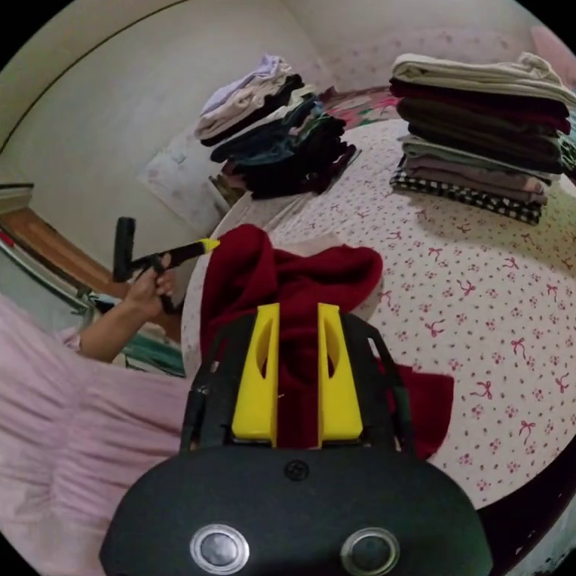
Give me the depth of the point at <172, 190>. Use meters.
1.738 m
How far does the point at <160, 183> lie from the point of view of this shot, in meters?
1.660 m
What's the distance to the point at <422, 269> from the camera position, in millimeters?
327 mm
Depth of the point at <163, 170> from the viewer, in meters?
1.616 m
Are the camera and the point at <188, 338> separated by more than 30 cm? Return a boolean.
true
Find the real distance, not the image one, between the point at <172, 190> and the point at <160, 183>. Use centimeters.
13.1 cm
